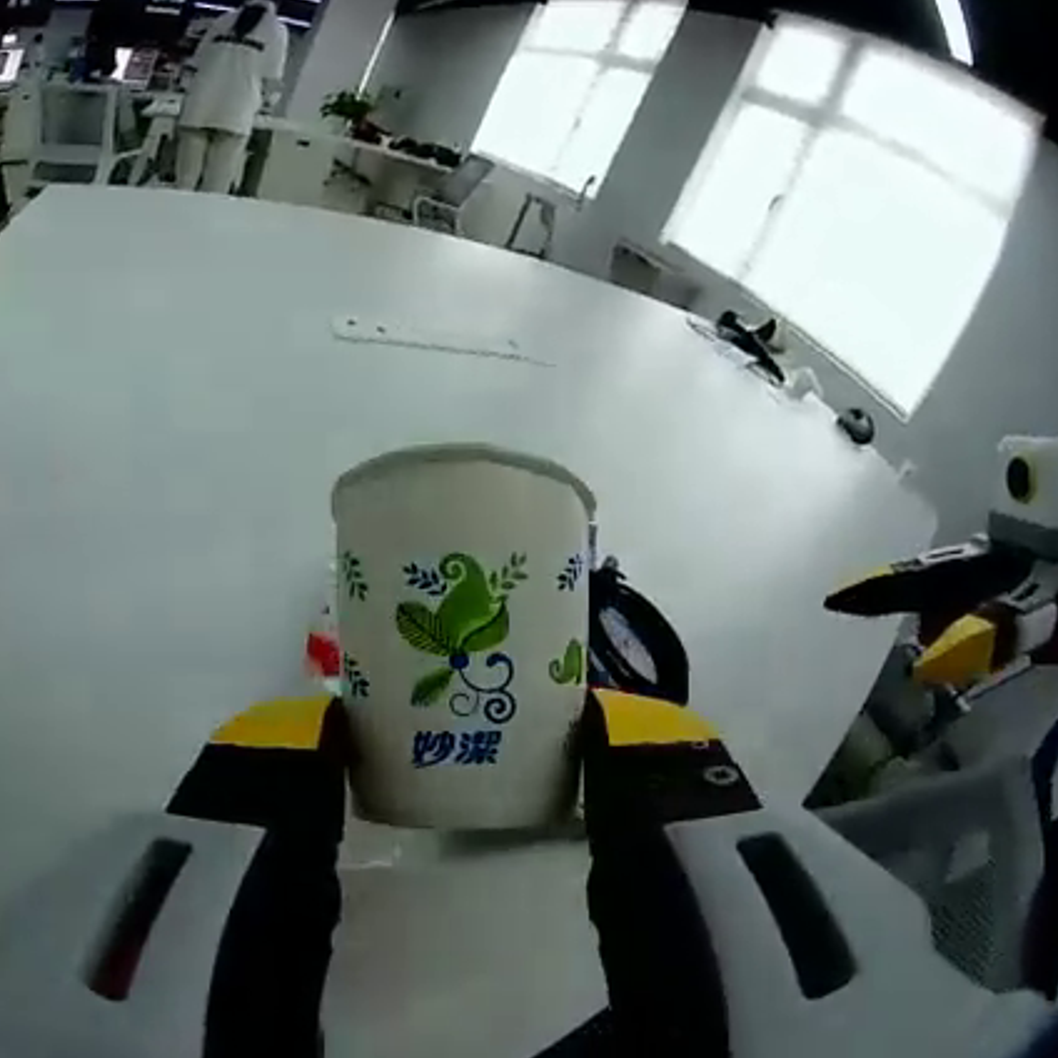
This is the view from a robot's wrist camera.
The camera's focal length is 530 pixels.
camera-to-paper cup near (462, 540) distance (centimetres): 10.2
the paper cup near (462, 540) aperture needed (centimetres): 5.2
